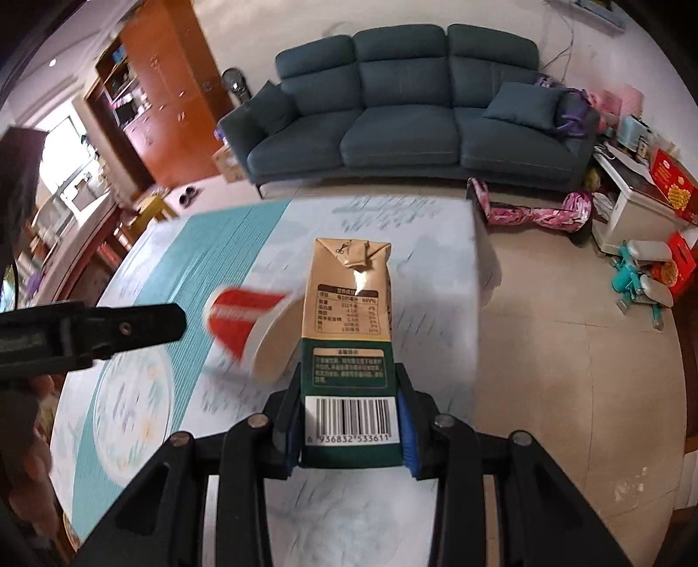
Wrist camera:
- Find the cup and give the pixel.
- x=244, y=314
